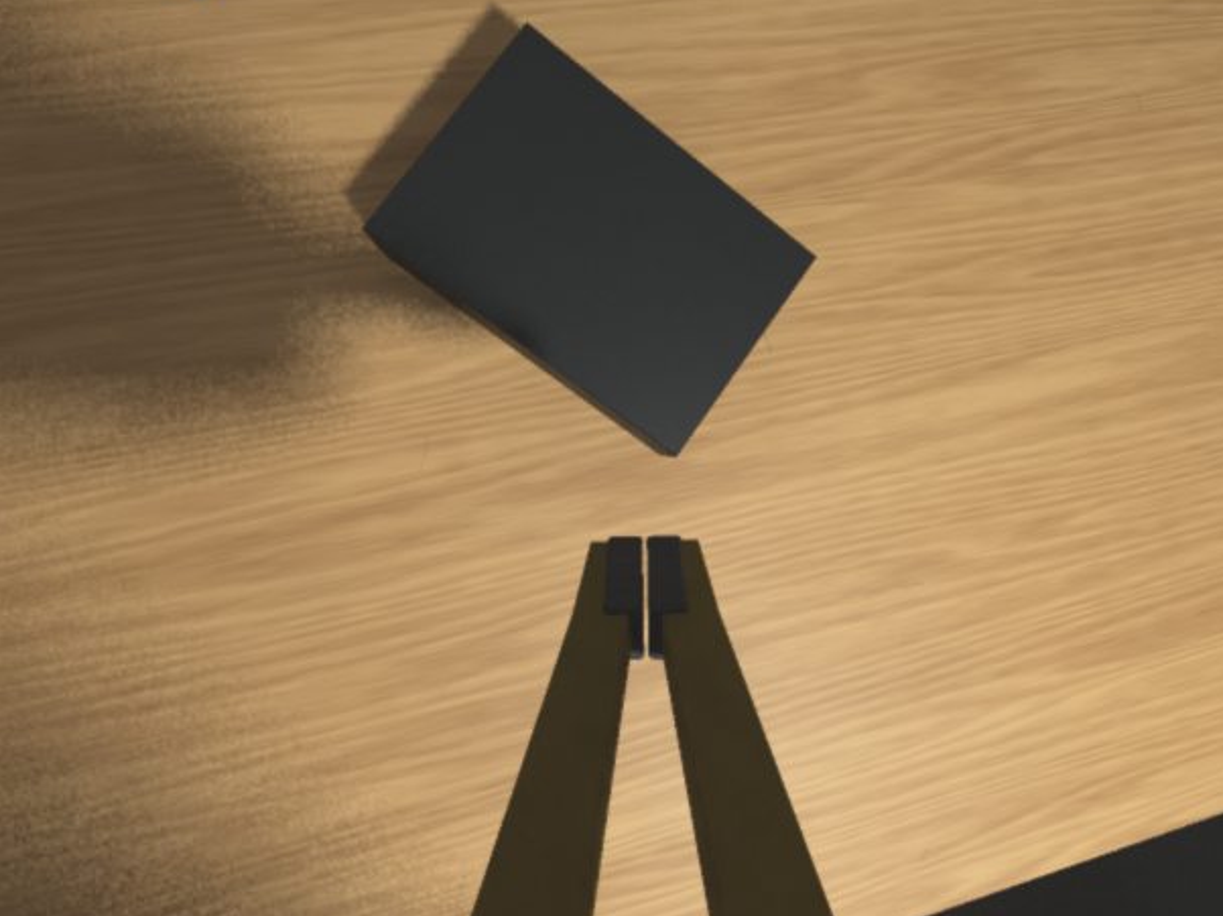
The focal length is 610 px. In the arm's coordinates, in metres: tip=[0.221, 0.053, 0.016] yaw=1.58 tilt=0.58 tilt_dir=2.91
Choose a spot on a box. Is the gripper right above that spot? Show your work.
Box: pixel (590, 242)
Spot straight below the gripper: (600, 505)
Offset right in the picture ≈ -0.004 m
Offset up in the picture ≈ 0.085 m
Picture right, in the arm's axes = (cos(yaw), sin(yaw)) = (cos(1.58), sin(1.58)) = (-0.009, 1.000)
Picture up, in the arm's axes = (-sin(yaw), cos(yaw)) = (-1.000, -0.009)
Move = offset right × picture right + offset up × picture up = -0.004 × (-0.009, 1.000) + 0.085 × (-1.000, -0.009) = (-0.085, -0.005) m
New position = tip + move = (0.221, 0.053) + (-0.085, -0.005) = (0.136, 0.048) m
Distance to move = √((-0.085)² + (-0.005)²) = 0.085 m
Lined up (within 0.02 m)? 0.085 ≥ 0.02, so no
